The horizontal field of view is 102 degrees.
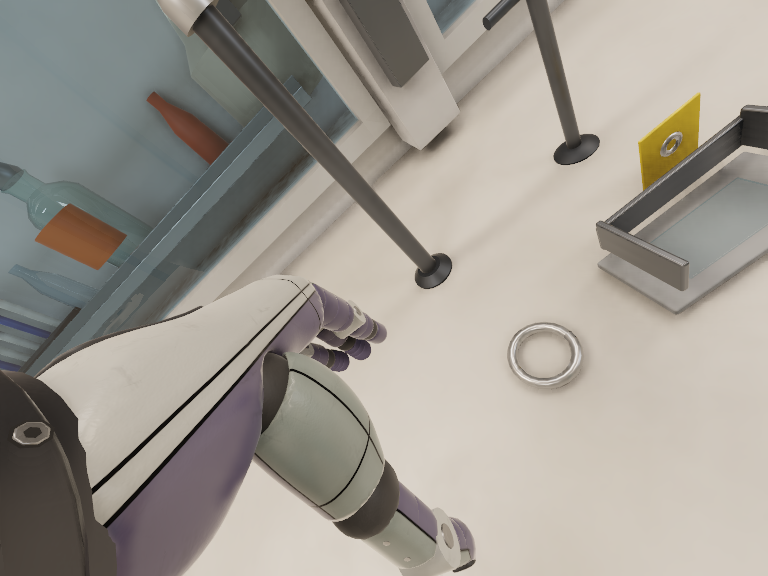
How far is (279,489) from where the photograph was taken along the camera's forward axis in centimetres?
40.4

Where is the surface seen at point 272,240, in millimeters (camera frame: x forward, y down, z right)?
(664, -102, -241)

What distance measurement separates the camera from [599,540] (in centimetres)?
20.9

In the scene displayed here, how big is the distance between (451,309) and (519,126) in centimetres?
33.5

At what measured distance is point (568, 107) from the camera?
353mm

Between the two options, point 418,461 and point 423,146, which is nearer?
point 418,461

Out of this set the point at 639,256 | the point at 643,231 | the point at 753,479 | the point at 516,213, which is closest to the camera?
the point at 753,479

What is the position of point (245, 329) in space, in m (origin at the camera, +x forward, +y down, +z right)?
(0.078, 0.010, -0.035)

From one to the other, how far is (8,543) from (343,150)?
0.646 metres

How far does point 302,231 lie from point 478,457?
59.9cm

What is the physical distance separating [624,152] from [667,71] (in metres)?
0.132

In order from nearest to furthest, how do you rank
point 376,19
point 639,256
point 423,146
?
1. point 639,256
2. point 376,19
3. point 423,146

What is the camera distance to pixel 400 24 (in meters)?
0.446

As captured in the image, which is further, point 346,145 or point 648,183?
point 346,145

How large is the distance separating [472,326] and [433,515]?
268 millimetres

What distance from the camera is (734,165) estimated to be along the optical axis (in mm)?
268

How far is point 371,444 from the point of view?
0.087m

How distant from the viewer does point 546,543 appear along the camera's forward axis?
22.4 centimetres

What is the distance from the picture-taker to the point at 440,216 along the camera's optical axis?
498 millimetres

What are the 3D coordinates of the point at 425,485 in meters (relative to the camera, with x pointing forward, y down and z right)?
(0.296, 0.190, 0.040)

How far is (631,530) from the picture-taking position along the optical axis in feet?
0.665

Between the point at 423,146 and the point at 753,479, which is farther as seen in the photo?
the point at 423,146

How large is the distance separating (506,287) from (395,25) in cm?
40.9
